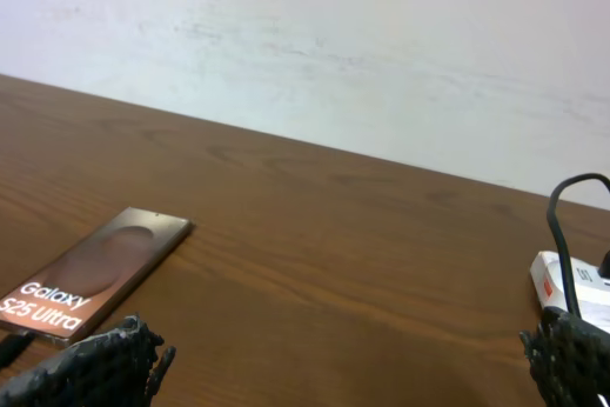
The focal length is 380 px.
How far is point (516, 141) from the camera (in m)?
0.543
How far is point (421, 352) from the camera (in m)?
0.292
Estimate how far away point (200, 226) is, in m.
0.396
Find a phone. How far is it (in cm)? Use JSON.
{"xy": [61, 301], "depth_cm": 28.7}
